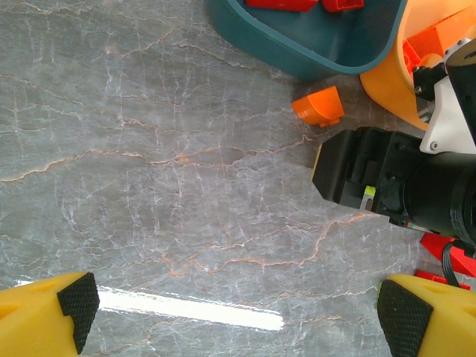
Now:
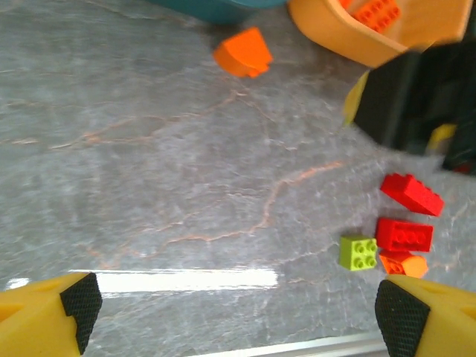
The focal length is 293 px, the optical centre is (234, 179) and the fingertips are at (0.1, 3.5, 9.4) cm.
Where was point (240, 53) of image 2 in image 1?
[318, 104]
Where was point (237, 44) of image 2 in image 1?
[318, 97]
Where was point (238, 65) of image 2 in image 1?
[314, 115]
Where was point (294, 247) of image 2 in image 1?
[336, 284]
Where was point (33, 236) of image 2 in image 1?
[121, 236]
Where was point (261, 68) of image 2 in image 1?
[333, 119]
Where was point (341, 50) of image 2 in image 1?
[398, 112]
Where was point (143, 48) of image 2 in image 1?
[236, 91]
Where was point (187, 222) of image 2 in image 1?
[248, 246]
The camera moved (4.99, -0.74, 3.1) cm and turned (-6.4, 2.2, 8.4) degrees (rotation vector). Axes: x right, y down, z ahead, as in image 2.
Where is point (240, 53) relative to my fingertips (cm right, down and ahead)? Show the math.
Same point in image 1: (318, 104)
Lens distortion: small
With the camera's turn undone = (318, 104) rotated by (6.4, -2.2, -8.4) degrees = (294, 58)
Disparity in x = 294 - 240 = 54 px
Pixels from centre = 294 - 234 = 60 px
Depth = (focal length × move right - pixels from centre × move ahead) / disparity = (293 × 4.99 - 60 × 3.1) / 54 = (1462.07 - 186) / 54 = 1276.07 / 54 = 23.6 cm
Right of the camera = (x - centre x) × depth / focal length = (240 - 234) × 23.6 / 293 = 0.5 cm
Down from the camera = (y - centre y) × depth / focal length = (53 - 179) × 23.6 / 293 = -10.1 cm
From the fingertips = (right, down, depth) - fingertips = (0.5, -10.1, 23.6) - (0.1, 3.5, 9.4) = (0.4, -13.6, 14.2) cm
Is that point where the fingertips would close? no
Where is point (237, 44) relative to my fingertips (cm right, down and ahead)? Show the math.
Same point in image 1: (318, 97)
Lens distortion: small
With the camera's turn undone = (318, 97) rotated by (6.4, -2.2, -8.4) degrees = (293, 50)
Disparity in x = 293 - 237 = 56 px
Pixels from centre = 293 - 234 = 59 px
Depth = (focal length × move right - pixels from centre × move ahead) / disparity = (293 × 4.99 - 59 × 3.1) / 56 = (1462.07 - 182.9) / 56 = 1279.17 / 56 = 22.8 cm
Right of the camera = (x - centre x) × depth / focal length = (237 - 234) × 22.8 / 293 = 0.2 cm
Down from the camera = (y - centre y) × depth / focal length = (44 - 179) × 22.8 / 293 = -10.5 cm
From the fingertips = (right, down, depth) - fingertips = (0.2, -10.5, 22.8) - (0.1, 3.5, 9.4) = (0.1, -14.0, 13.4) cm
Is that point where the fingertips would close? no
